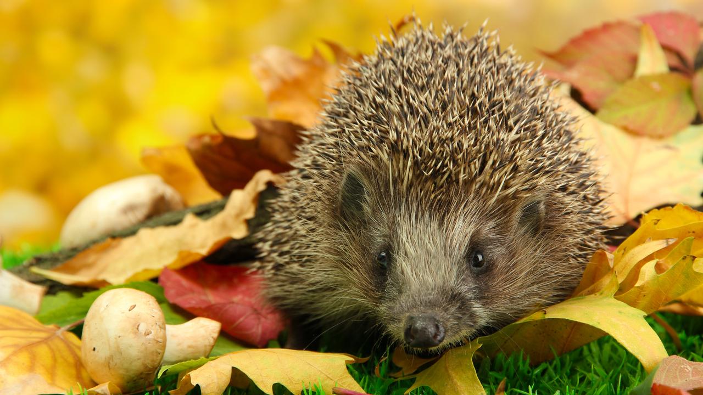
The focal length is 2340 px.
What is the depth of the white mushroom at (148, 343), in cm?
70.0
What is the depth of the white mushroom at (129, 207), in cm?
84.6
